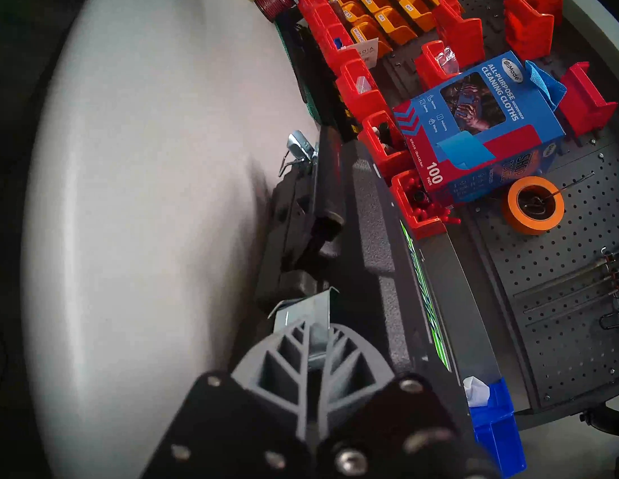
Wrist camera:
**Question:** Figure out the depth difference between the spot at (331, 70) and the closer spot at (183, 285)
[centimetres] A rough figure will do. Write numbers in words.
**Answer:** fifty-three centimetres

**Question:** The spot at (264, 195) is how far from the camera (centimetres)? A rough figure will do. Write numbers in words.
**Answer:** thirty centimetres

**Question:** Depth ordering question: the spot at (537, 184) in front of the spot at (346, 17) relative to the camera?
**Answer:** yes

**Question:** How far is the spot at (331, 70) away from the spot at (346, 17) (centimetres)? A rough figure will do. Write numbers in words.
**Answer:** nineteen centimetres

